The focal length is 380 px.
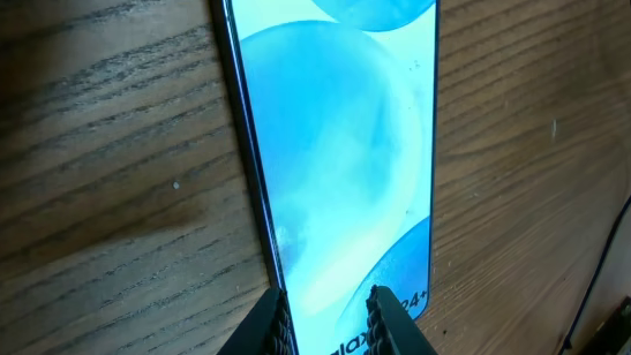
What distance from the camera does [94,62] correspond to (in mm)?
81

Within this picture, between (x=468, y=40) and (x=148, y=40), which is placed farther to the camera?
(x=468, y=40)

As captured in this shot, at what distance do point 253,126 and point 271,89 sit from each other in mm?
11

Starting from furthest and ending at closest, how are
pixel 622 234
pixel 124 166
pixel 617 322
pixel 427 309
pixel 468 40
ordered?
1. pixel 617 322
2. pixel 622 234
3. pixel 427 309
4. pixel 468 40
5. pixel 124 166

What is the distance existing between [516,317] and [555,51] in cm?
19.9

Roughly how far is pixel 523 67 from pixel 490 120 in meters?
0.031

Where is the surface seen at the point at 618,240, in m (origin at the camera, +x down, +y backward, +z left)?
(0.068, -0.399, -0.327)

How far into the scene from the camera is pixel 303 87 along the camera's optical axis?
4.12 inches

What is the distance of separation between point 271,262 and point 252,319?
0.046 m

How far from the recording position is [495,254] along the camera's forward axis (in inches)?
9.05

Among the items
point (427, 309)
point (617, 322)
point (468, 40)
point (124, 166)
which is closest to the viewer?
point (124, 166)

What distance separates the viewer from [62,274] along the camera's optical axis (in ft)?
0.299

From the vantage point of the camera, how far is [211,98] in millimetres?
99

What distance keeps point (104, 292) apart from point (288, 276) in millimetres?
53

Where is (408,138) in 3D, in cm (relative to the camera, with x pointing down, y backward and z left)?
(-1.4, -13.6, -3.4)

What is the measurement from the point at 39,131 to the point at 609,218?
440 mm

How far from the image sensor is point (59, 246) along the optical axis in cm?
8.9

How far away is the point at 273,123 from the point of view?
10.3 centimetres

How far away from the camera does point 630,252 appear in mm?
452

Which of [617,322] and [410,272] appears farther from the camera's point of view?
[617,322]

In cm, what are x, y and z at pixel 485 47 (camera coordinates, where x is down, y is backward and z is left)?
(-5.6, -16.0, -7.3)

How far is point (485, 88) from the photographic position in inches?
6.65

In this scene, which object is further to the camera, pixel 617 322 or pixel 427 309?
pixel 617 322
